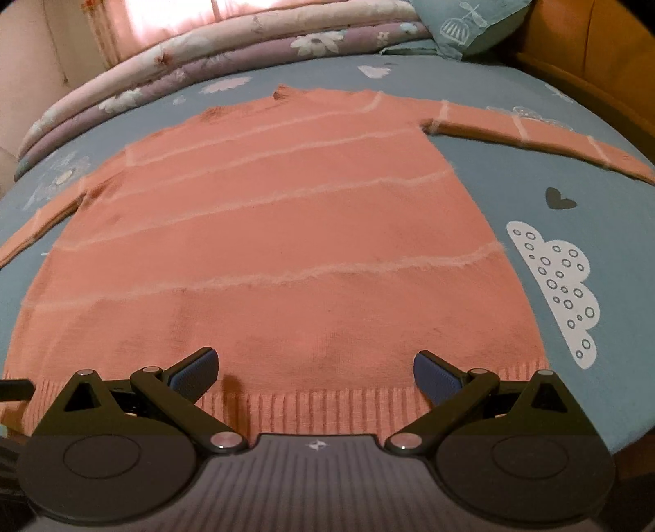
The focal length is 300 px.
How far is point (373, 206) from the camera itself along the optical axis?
0.23 m

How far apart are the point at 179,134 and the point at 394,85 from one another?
400 millimetres

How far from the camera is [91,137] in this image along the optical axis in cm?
70.4

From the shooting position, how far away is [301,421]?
14.2 cm

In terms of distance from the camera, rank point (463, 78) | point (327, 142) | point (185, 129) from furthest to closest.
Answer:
point (463, 78)
point (185, 129)
point (327, 142)

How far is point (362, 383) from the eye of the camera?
15.0cm

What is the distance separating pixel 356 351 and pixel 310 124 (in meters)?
0.31

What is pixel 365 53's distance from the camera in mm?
765

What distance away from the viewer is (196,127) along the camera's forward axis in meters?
0.44

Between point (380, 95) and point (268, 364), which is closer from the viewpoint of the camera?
point (268, 364)

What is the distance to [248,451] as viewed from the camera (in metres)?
0.06

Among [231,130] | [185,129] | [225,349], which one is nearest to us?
[225,349]

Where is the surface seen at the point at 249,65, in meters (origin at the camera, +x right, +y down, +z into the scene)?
(-0.213, -0.685, 0.776)

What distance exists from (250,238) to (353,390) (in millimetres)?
137

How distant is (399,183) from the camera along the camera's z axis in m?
0.24

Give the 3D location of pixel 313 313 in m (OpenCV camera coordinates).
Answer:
(-0.002, 0.019, 0.179)

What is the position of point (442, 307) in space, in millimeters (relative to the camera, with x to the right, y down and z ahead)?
(74, 15, 168)

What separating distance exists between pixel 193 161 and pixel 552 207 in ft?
1.35

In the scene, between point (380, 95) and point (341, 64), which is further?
point (341, 64)

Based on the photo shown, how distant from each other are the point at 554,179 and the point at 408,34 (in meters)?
0.82

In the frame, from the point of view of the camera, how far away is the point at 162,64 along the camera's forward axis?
73.4 centimetres

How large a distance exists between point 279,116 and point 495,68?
707 mm

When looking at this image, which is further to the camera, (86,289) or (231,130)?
(231,130)
